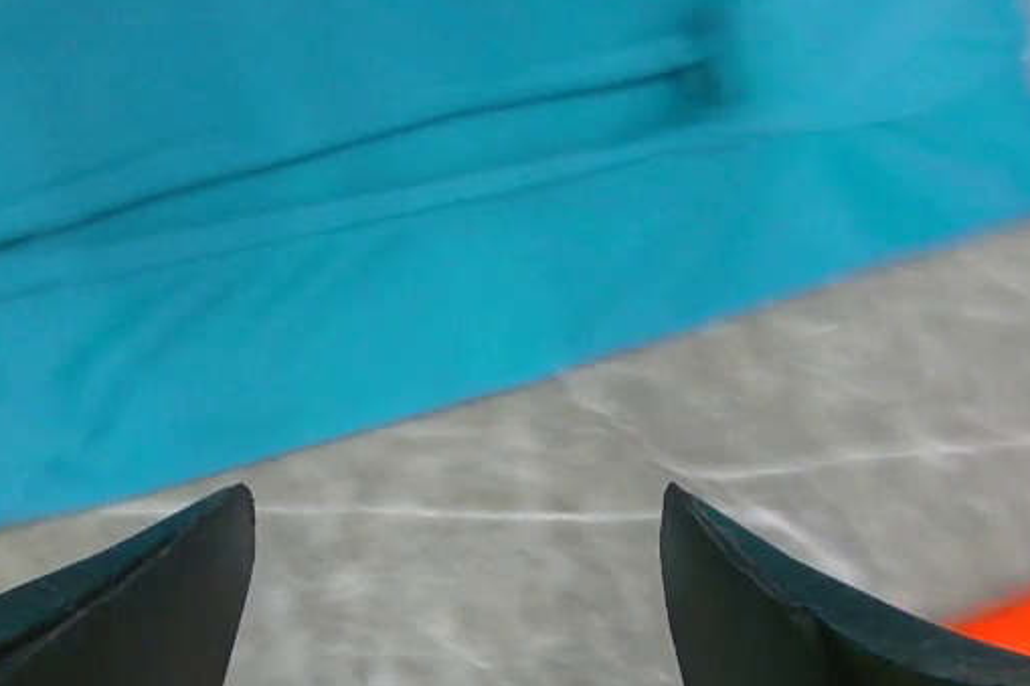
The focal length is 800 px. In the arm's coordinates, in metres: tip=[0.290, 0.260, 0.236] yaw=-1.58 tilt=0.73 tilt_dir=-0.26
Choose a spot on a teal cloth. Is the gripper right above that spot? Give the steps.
Teal cloth: pixel (215, 201)
Spot straight below the gripper: (370, 363)
Error right in the picture ≈ -0.066 m
Error up in the picture ≈ 0.073 m
Picture right, in the arm's axes = (cos(yaw), sin(yaw)) = (cos(-1.58), sin(-1.58)) = (-0.009, -1.000)
Picture up, in the arm's axes = (-sin(yaw), cos(yaw)) = (1.000, -0.009)
Move = error right * picture right + error up * picture up = -0.066 * (-0.009, -1.000) + 0.073 * (1.000, -0.009) = (0.074, 0.065) m
New position = tip + move = (0.290, 0.260) + (0.074, 0.065) = (0.364, 0.325) m
Distance to move = sqrt(0.074^2 + 0.065^2) = 0.098 m
Lined up (within 0.02 m)? 0.098 >= 0.02, so no
